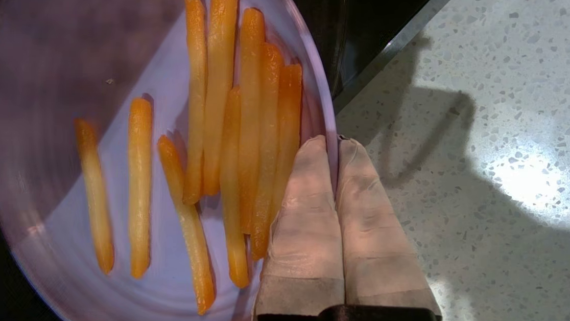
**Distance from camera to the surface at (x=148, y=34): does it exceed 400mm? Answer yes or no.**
no

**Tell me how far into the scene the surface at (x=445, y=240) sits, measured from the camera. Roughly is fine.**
186mm

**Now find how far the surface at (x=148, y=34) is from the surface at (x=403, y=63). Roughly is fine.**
137mm

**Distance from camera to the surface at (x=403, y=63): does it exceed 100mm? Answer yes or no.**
yes

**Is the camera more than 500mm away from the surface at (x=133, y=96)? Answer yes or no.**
no

